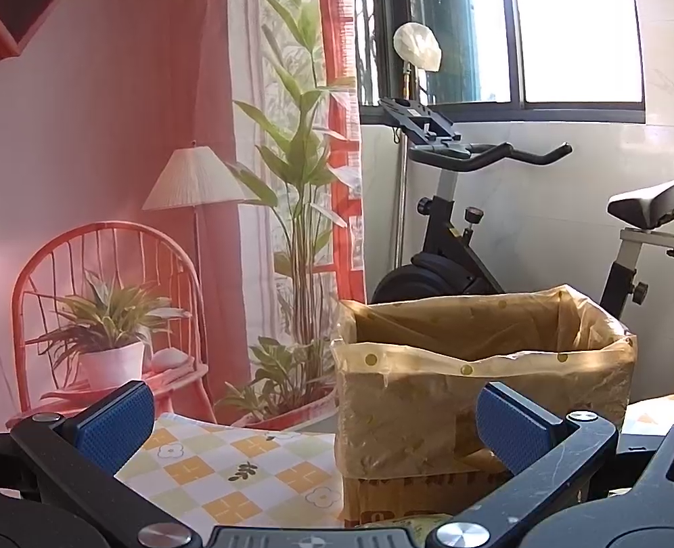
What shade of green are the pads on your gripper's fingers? They're blue, not green.
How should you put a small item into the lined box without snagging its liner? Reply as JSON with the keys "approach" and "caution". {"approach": "Lower the item from above through the open top, then release it inside", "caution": "Keep the fingers clear of the thin liner folded over the rim"}
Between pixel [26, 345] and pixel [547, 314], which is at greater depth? pixel [26, 345]
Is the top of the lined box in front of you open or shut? Open.
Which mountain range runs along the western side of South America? The Andes run along the western side of South America.
